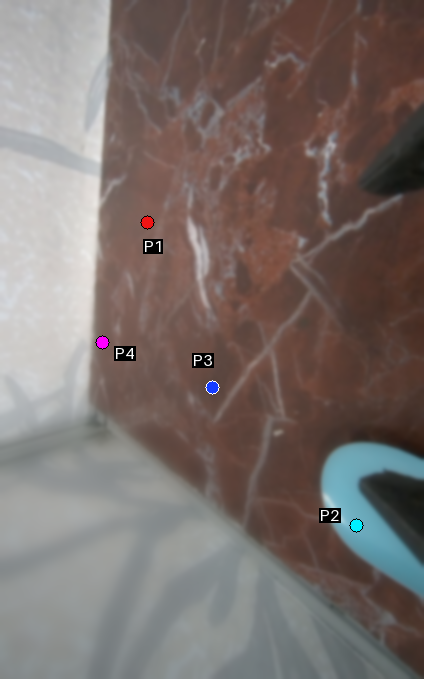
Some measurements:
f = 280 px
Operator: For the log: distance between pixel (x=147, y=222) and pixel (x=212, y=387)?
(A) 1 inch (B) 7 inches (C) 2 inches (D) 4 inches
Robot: (B)
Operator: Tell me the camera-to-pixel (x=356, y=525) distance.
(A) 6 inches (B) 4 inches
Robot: (A)
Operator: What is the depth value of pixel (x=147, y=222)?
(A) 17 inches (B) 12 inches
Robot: (B)
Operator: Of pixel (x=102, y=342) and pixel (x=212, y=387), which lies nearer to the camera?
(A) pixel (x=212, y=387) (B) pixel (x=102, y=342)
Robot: (A)
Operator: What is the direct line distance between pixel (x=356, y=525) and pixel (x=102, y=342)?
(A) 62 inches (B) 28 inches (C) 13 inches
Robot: (C)
